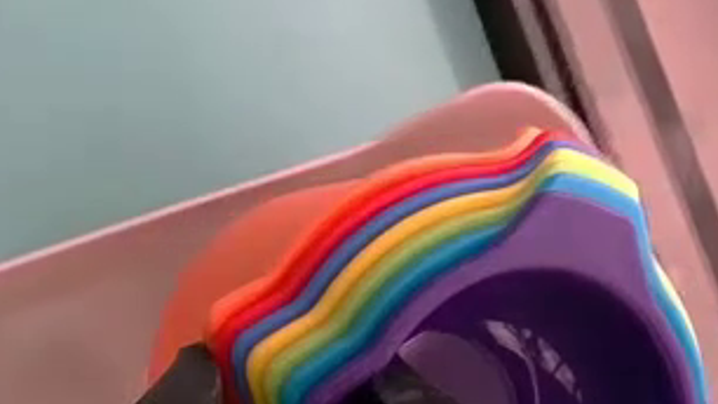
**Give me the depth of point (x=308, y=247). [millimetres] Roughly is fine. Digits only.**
103

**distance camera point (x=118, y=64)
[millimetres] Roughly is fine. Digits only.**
223

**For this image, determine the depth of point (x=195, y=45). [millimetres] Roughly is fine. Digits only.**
236

